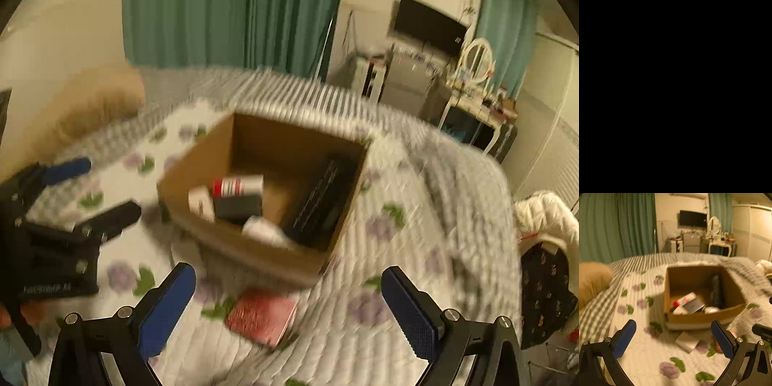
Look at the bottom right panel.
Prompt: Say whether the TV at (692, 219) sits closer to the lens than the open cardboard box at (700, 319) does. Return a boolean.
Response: False

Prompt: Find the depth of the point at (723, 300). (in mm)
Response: It's roughly 302 mm from the lens.

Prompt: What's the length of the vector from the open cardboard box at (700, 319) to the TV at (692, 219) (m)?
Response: Just about 2.470 m.

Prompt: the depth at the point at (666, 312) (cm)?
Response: The camera is 18.7 cm from the point at (666, 312).

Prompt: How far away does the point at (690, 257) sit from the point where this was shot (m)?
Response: The camera is 0.619 m from the point at (690, 257).

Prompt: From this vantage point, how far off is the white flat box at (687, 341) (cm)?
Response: Looks like 21.1 cm.

